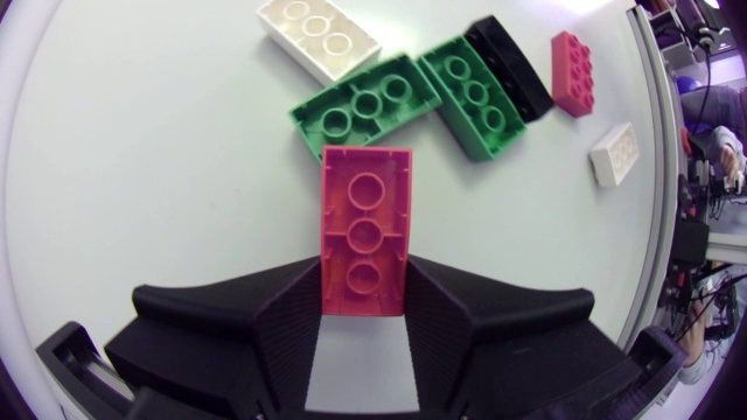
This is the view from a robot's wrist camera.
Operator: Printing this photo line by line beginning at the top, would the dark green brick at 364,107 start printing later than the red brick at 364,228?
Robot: no
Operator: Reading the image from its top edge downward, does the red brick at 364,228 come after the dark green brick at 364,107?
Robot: yes
